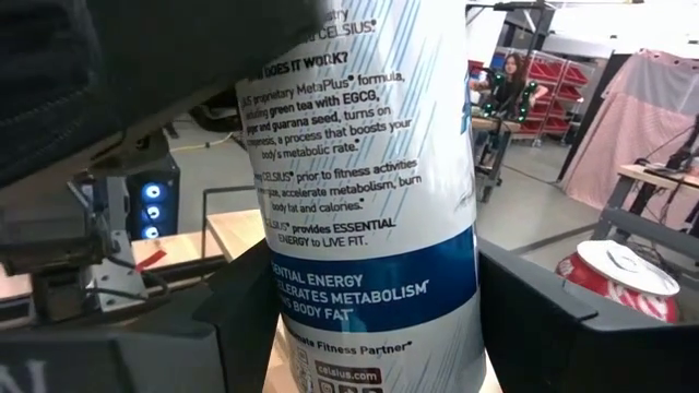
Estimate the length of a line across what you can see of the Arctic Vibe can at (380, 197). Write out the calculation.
True span ≈ 4.9 cm
Edge pixels: (260, 204), (474, 192)
Span in the image = √((474 − 260)² + (204 − 192)²) = 214 px
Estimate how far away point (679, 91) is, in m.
3.404
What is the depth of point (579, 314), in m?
0.061
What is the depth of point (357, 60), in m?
0.066
